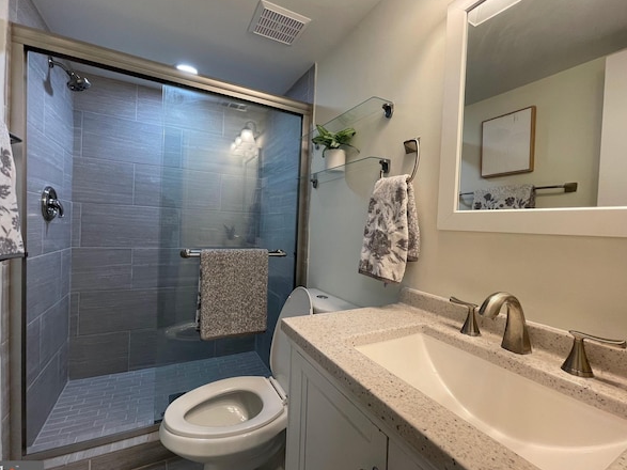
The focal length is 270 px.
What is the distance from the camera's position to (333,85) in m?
1.57

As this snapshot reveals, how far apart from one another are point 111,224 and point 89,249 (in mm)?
229

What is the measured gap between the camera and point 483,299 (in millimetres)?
846

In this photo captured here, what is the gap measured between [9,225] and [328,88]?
5.22ft

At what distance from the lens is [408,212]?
1031 millimetres

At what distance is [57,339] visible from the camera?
1.67m

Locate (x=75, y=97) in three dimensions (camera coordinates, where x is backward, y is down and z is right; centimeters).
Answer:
(-185, -98, -169)

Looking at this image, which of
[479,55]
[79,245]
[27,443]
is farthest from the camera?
[79,245]

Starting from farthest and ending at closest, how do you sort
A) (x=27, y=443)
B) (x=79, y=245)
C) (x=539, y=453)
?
(x=79, y=245) → (x=27, y=443) → (x=539, y=453)

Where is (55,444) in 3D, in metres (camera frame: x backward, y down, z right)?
(-1.29, 1.03, -1.27)

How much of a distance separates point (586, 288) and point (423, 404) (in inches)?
19.4

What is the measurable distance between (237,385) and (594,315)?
1.37m

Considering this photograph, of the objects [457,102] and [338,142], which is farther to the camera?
[338,142]

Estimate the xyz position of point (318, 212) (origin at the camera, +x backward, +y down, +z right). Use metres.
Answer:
(-1.68, -0.14, 0.03)

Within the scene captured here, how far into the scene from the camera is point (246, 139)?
1.62 m

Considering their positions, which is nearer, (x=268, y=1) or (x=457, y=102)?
(x=457, y=102)

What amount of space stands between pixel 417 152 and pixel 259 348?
1.70 metres

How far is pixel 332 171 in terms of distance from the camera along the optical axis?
1.52m

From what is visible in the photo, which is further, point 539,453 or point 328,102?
point 328,102

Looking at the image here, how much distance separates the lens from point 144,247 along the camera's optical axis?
6.79 feet

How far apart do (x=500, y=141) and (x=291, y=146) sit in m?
1.25

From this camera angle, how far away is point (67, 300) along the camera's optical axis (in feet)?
6.10

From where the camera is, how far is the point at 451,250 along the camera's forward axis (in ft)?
3.07
